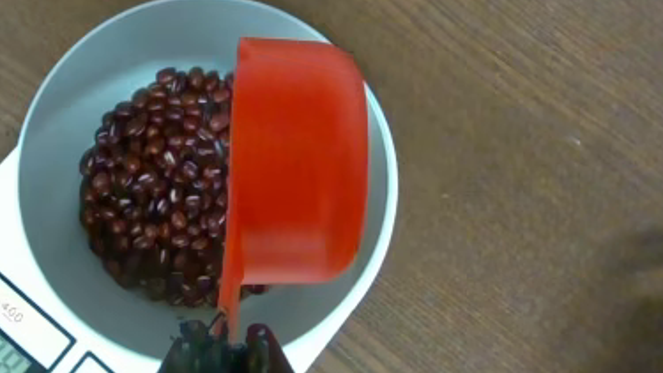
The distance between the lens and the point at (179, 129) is 21.0cm.
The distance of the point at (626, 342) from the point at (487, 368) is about 6.8cm.
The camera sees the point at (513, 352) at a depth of 28.4cm.
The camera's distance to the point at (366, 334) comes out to 27.1cm.
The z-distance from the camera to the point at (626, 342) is 29.6cm.
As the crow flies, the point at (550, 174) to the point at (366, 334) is 11.9cm.
